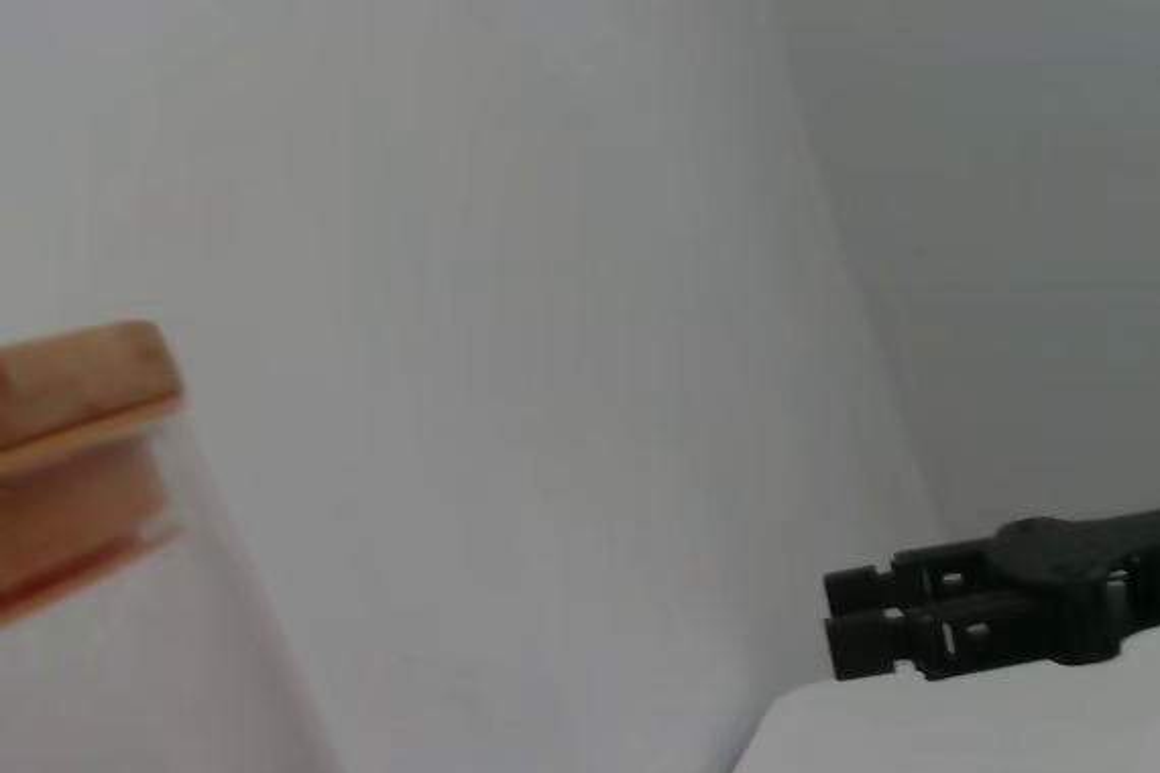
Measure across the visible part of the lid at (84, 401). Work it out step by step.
True size ≈ 1.5 cm
Edges: (66, 334), (95, 442)
Size in pixels = √((95 - 66)² + (442 - 334)²) = 112 px
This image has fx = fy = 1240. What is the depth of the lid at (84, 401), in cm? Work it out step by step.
Distance from the camera = focal length · true size / size in pixels = 1240 · 1.5 / 112 = 16.6 cm
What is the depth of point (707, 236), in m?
0.830
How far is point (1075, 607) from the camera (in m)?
0.343
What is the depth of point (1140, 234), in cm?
93.1
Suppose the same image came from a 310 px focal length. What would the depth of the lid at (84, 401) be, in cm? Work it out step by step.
Distance from the camera = focal length · true size / size in pixels = 310 · 1.5 / 112 = 4.2 cm
